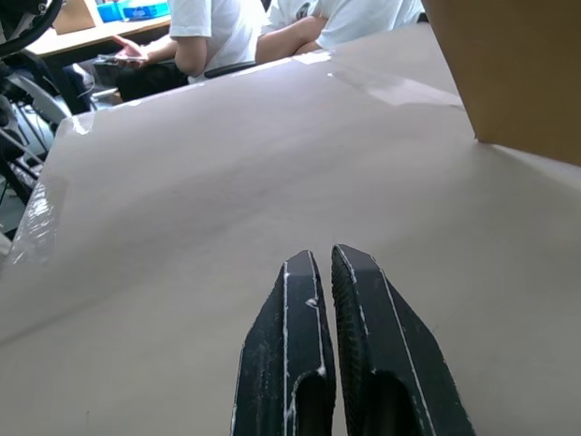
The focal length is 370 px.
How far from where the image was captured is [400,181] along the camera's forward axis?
0.243m

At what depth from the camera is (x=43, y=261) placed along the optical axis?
0.786 feet

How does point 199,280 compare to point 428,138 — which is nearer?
point 199,280

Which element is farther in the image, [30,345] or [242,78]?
[242,78]

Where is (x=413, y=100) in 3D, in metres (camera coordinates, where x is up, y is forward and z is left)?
(0.114, 0.356, -0.119)

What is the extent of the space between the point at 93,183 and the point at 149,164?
5.2 cm

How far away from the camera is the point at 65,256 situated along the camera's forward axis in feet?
0.787

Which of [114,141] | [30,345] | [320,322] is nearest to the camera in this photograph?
[320,322]

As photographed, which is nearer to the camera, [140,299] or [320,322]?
[320,322]

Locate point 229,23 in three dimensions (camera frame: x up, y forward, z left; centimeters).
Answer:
(53.8, 101.2, 16.8)

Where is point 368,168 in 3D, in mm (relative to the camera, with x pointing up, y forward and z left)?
(35, 263, -55)

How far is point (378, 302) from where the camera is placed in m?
0.072

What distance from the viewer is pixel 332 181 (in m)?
0.256

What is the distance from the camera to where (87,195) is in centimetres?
30.9

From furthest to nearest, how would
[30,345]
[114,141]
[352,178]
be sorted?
1. [114,141]
2. [352,178]
3. [30,345]

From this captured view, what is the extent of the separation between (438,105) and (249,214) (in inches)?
8.43

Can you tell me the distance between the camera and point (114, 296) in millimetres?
200

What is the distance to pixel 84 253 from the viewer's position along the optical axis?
0.784 feet

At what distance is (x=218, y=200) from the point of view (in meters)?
0.262

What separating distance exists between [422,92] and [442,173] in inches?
6.44

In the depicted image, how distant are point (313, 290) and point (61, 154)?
0.432m

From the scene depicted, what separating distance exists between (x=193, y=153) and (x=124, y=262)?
0.144 meters

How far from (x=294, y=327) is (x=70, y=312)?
18.0 centimetres
